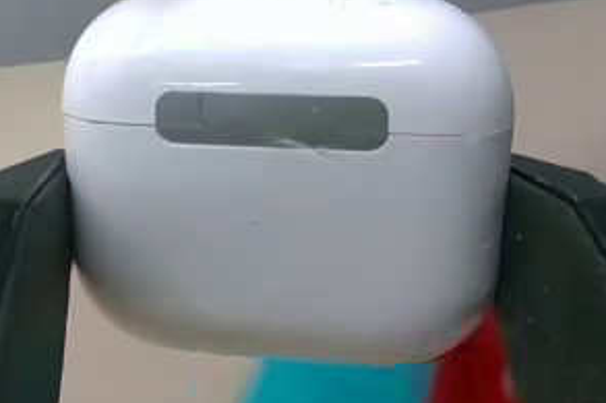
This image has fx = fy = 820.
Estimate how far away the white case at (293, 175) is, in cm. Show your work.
Real size ≈ 4.7 cm
Edge pixels: (70, 172), (506, 178)
Apparent size = √((506 − 70)² + (178 − 172)²) = 436 px
Depth = focal length × real size ÷ apparent size = 820 × 4.7 ÷ 436 = 8.8 cm
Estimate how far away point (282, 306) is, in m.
0.09
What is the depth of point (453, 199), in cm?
8.5
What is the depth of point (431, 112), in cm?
8.4
